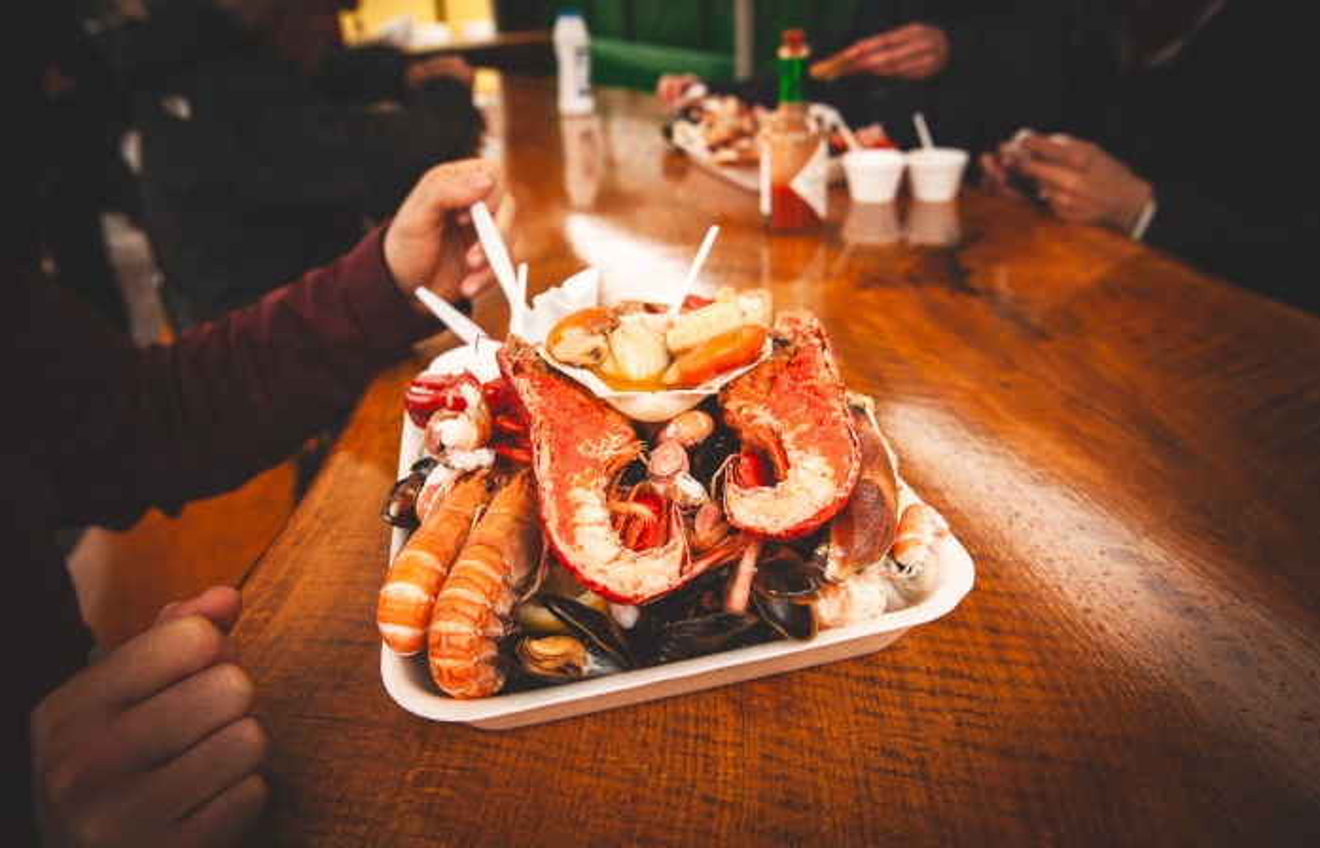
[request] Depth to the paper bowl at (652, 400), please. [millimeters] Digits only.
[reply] 450
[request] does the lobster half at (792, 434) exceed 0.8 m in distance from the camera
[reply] no
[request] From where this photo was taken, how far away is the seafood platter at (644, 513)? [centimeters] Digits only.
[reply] 44.1
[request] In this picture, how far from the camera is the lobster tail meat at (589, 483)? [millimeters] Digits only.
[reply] 429
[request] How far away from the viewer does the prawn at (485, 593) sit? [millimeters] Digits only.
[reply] 409
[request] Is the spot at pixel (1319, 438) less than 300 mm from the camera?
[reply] no
